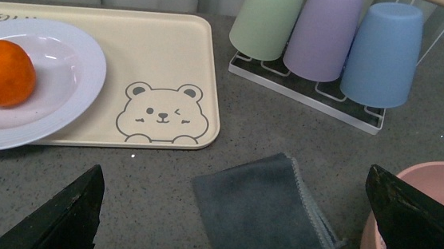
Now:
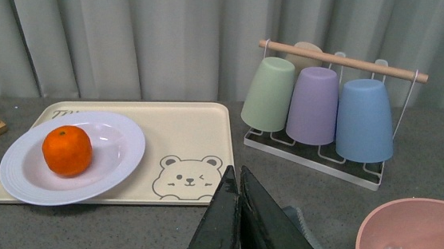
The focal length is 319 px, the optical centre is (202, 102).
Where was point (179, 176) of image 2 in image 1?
[149, 110]
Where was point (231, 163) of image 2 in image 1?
[214, 95]
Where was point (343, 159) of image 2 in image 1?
[344, 97]
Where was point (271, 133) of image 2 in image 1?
[263, 61]
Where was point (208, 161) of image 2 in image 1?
[185, 91]
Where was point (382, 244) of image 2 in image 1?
hidden
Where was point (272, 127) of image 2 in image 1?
[268, 54]
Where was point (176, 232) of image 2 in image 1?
[147, 183]
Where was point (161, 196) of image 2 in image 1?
[127, 136]
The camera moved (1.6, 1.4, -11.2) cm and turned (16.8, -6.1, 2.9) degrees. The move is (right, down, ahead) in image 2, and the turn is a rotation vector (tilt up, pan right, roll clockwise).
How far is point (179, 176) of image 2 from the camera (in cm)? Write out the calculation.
In image 1: (149, 110)
Lens distortion: small
Without the rotation = (149, 110) rotated by (-16.8, 6.1, -2.9) degrees = (185, 208)
Shift in y = 208 - 176 = 32 px
Pixels from centre = 208 - 102 = 106 px
Depth = (focal length · move down - pixels from centre · move ahead) / shift = (319 · 1.4 - 106 · (-11.2)) / 32 = (446.6 - (-1187.2)) / 32 = 1633.8 / 32 = 51.1 cm
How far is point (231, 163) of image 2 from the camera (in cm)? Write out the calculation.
In image 1: (214, 95)
Lens distortion: small
Without the rotation = (214, 95) rotated by (-16.8, 6.1, -2.9) degrees = (252, 190)
Shift in y = 190 - 163 = 27 px
Pixels from centre = 190 - 102 = 88 px
Depth = (focal length · move down - pixels from centre · move ahead) / shift = (319 · 1.4 - 88 · (-11.2)) / 27 = (446.6 - (-985.6)) / 27 = 1432.2 / 27 = 53.0 cm
